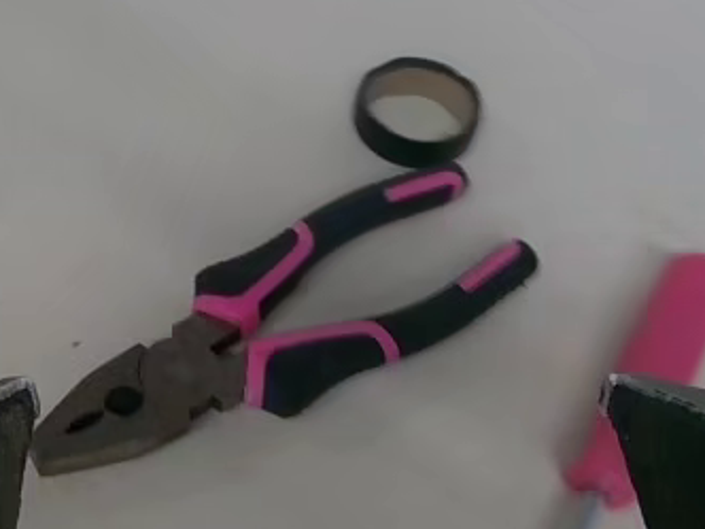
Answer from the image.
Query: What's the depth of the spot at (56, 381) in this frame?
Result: 226 mm
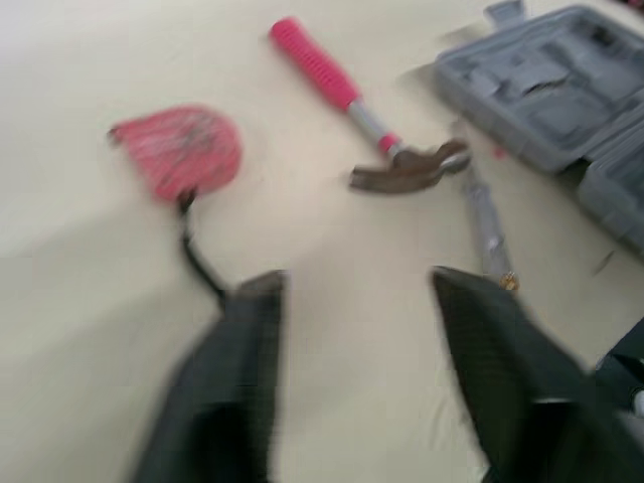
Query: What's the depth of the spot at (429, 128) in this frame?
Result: 270 mm
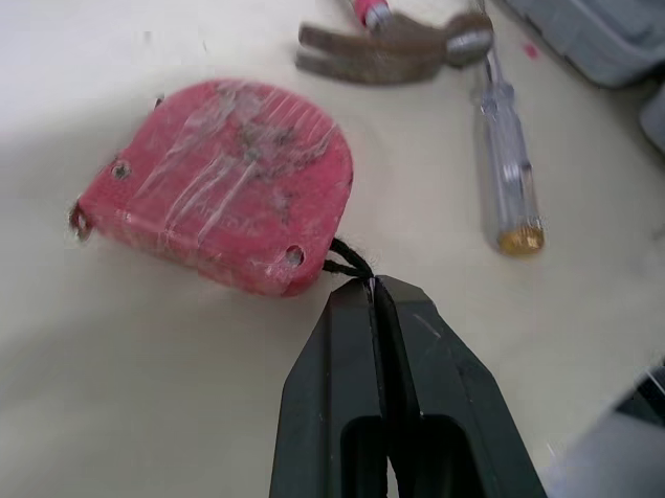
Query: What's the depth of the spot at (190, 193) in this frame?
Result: 94 mm
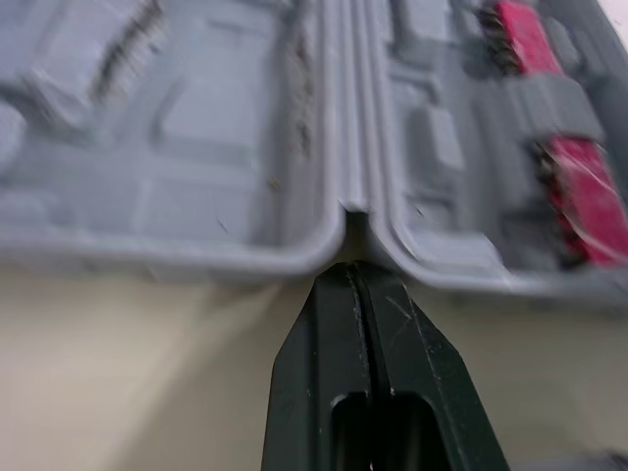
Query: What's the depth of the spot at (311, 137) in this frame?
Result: 102 mm
